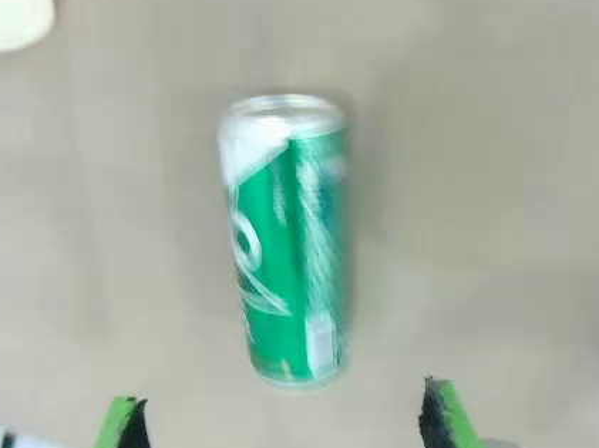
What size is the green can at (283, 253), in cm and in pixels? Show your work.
Physical span ≈ 13.7 cm
Endpoints: (282, 96), (284, 383)
Span in the image = sqrt((284 - 282)^2 + (383 - 96)^2) = 287 px
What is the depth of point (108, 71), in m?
0.234
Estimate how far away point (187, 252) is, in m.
0.280
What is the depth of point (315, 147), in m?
0.190
